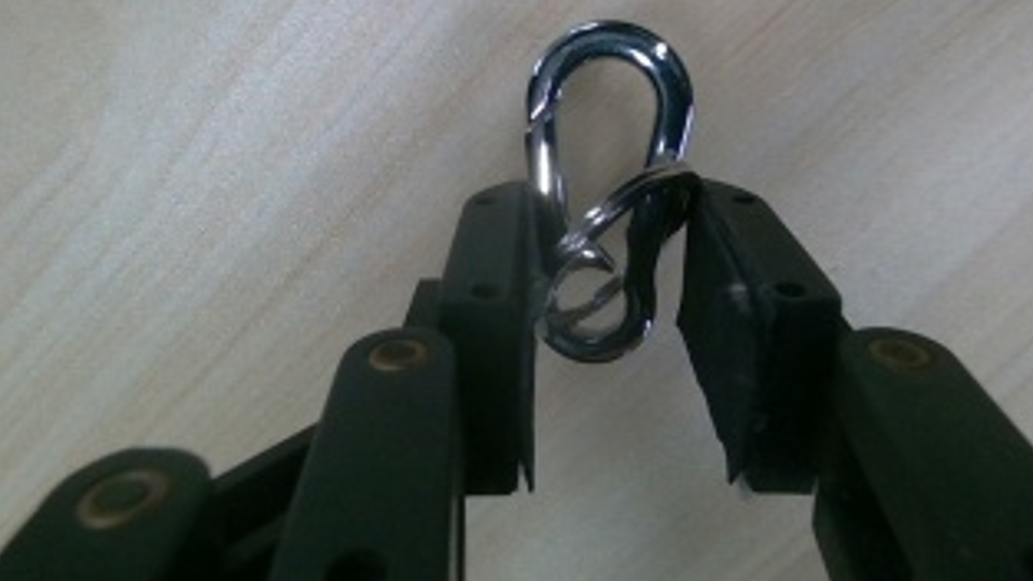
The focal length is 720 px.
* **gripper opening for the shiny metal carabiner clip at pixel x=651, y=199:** 2.2 cm
